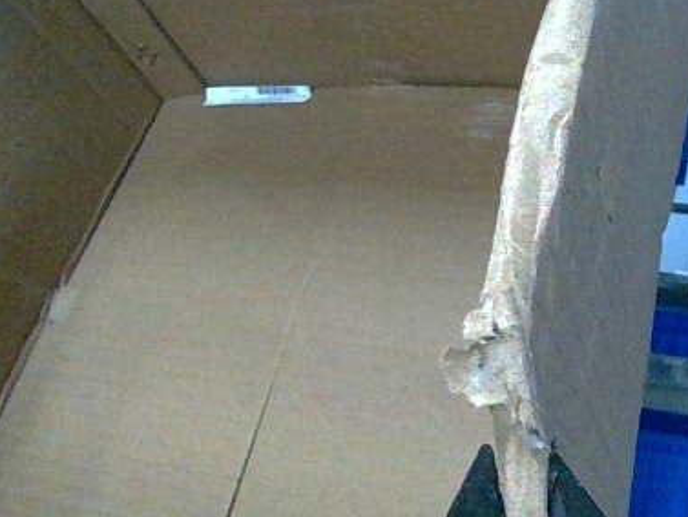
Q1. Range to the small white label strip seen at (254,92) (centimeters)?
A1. Roughly 43.2 centimeters.

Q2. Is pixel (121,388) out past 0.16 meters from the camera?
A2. yes

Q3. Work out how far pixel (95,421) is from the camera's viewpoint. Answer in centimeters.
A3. The camera is 34.8 centimeters from pixel (95,421).

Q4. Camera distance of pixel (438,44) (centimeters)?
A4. It's roughly 35.4 centimeters from the lens.

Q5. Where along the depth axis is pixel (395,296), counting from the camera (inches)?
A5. Around 12.9 inches.

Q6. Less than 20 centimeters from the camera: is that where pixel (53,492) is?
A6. no

